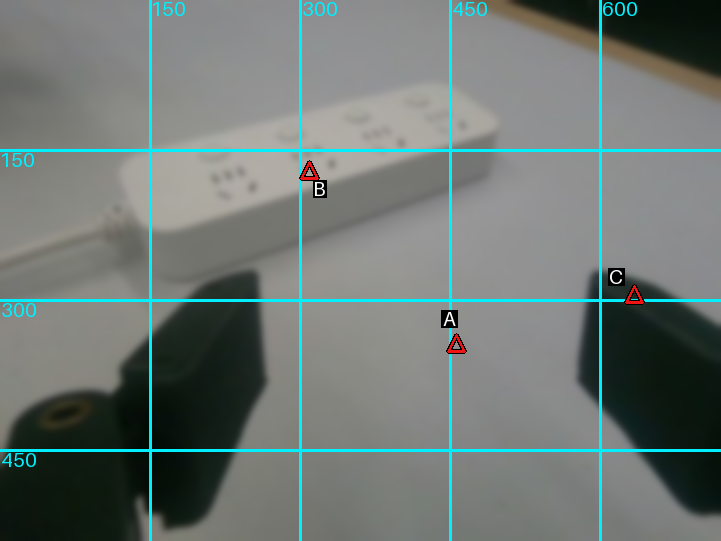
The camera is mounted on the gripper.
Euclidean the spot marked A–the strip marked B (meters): 0.111
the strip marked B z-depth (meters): 0.246
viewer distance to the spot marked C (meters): 0.087
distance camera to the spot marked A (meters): 0.216
